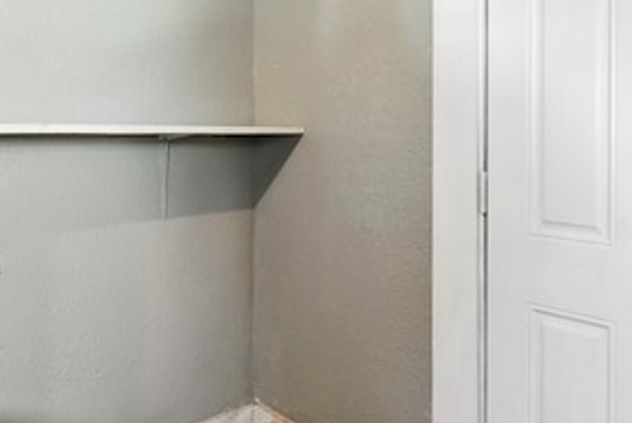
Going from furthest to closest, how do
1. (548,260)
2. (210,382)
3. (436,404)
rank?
1. (210,382)
2. (436,404)
3. (548,260)

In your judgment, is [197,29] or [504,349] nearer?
[504,349]

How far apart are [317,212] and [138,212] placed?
0.56 meters

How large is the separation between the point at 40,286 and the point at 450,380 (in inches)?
45.4

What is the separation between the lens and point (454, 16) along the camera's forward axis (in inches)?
54.6

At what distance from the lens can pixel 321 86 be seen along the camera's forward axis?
70.4 inches

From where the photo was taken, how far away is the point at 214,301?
2.03 m

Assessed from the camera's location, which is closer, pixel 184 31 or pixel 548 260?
pixel 548 260

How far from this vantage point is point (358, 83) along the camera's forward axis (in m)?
1.68

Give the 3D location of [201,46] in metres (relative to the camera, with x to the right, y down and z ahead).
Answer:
(-0.38, -0.57, 1.87)

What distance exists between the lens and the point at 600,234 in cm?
124

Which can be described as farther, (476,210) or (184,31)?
(184,31)

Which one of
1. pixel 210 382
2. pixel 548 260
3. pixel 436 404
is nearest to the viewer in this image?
pixel 548 260

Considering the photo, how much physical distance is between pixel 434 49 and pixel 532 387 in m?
0.87

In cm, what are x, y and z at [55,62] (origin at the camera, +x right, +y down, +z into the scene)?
(-73, -43, 158)

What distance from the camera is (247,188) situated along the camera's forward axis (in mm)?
2076

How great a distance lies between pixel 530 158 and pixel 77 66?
127 cm

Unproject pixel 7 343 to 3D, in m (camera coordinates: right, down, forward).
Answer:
(-0.83, 0.34, 1.60)

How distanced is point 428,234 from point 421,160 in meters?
0.21

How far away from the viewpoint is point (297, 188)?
1920mm

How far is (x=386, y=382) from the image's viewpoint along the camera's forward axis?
1726 millimetres

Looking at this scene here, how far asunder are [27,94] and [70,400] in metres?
0.88

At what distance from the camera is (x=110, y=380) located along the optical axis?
1.80 metres
